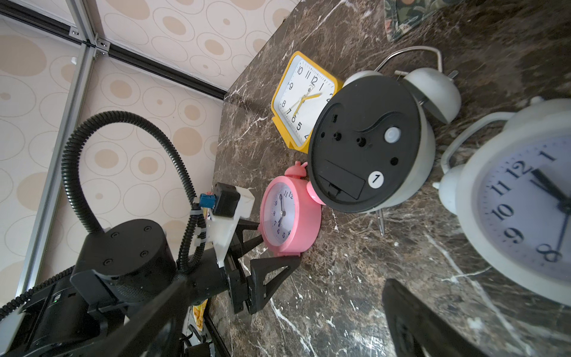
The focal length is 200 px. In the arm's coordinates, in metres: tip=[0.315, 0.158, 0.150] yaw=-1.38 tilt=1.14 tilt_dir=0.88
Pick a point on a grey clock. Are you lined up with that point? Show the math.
Grey clock: pixel (367, 145)
Going straight down, the gripper lands at: (418, 272)
Offset right in the picture ≈ -0.001 m
Offset up in the picture ≈ 0.098 m
Picture right, in the arm's axes = (cos(yaw), sin(yaw)) = (cos(-1.38), sin(-1.38)) = (0.190, -0.982)
Picture up, in the arm's axes = (-sin(yaw), cos(yaw)) = (0.982, 0.190)
Move = offset right × picture right + offset up × picture up = -0.001 × (0.190, -0.982) + 0.098 × (0.982, 0.190) = (0.096, 0.020) m
New position = tip + move = (0.315, 0.158) + (0.096, 0.020) = (0.411, 0.178) m
Distance to move = √(0.096² + 0.020²) = 0.098 m
Lined up (within 0.02 m)? 0.098 ≥ 0.02, so no
